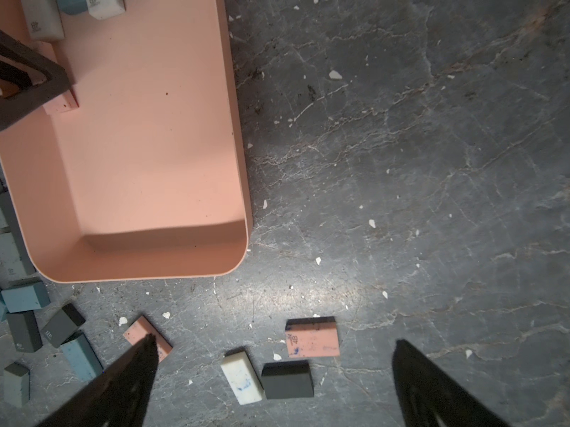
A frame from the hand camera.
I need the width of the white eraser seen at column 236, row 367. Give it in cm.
2.7 cm
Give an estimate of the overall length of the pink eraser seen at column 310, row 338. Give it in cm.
4.4 cm
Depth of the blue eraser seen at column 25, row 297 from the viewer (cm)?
24.8 cm
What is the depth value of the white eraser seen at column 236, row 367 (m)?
0.223 m
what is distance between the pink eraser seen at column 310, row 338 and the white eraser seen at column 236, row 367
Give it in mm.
75 mm
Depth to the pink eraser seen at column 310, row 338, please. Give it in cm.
20.5 cm
